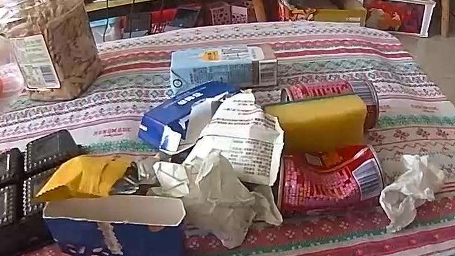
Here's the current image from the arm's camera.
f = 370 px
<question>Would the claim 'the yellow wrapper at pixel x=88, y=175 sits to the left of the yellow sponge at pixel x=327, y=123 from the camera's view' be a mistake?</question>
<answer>No.</answer>
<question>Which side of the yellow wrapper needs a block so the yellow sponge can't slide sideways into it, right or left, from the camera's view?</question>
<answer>Right.</answer>
